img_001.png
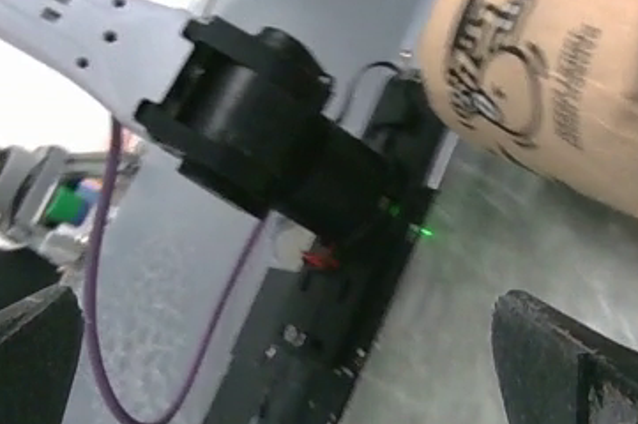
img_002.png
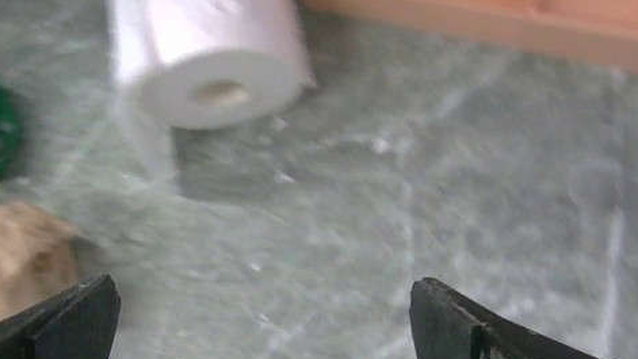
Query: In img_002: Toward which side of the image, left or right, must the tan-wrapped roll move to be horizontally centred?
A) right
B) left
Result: A
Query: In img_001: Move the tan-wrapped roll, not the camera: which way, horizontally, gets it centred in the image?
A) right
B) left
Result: B
